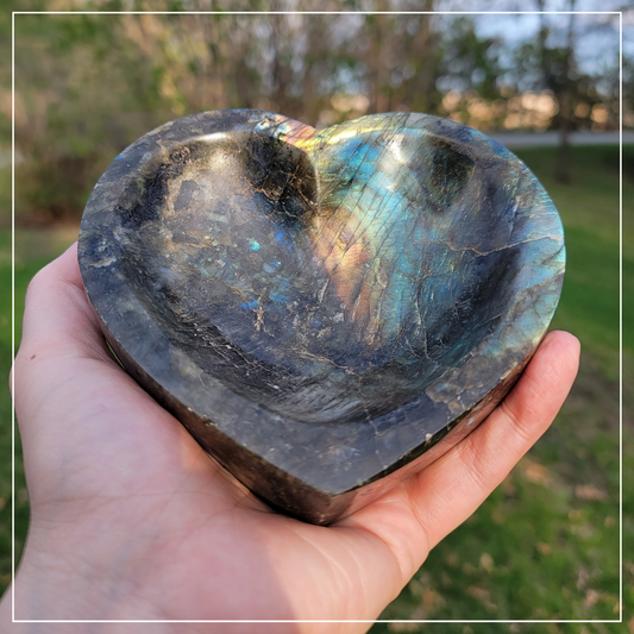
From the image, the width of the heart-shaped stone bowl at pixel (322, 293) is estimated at 11.0 cm.
